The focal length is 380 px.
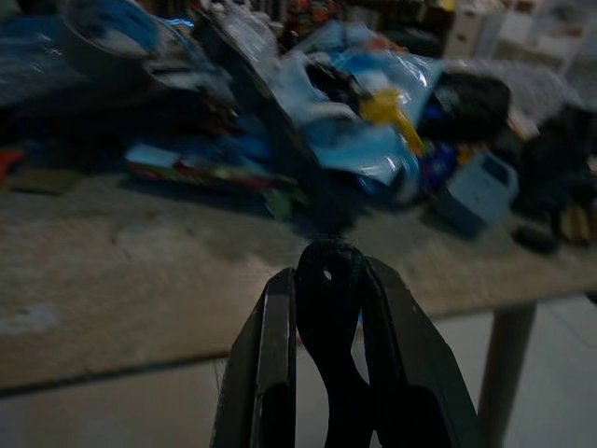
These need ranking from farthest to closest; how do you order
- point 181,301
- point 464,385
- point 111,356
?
1. point 181,301
2. point 111,356
3. point 464,385

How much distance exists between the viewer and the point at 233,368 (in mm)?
73

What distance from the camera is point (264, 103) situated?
316 mm

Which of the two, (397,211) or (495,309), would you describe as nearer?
(495,309)

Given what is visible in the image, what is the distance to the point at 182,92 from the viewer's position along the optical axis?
32.7 centimetres

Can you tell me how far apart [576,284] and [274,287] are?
30.2cm

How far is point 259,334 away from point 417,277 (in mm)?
225

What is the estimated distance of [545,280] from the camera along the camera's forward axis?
294 mm

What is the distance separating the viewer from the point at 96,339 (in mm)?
211

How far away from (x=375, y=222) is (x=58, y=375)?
246 mm

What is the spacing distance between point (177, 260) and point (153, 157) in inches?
4.31

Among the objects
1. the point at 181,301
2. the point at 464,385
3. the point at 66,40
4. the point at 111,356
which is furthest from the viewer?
the point at 66,40

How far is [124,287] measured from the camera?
0.245 m

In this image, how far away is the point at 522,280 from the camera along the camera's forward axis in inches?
11.44

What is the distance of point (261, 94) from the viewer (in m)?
0.314

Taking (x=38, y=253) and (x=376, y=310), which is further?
(x=38, y=253)

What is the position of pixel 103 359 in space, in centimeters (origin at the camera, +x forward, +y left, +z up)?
(20.1, 10.3, -7.5)

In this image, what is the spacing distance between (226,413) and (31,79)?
374mm

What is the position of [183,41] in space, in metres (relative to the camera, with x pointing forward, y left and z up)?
(0.367, 0.110, 0.171)

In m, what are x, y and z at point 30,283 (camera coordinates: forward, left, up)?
(0.239, 0.168, -0.041)

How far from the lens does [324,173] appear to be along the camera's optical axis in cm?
30.8

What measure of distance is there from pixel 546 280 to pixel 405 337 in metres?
0.280
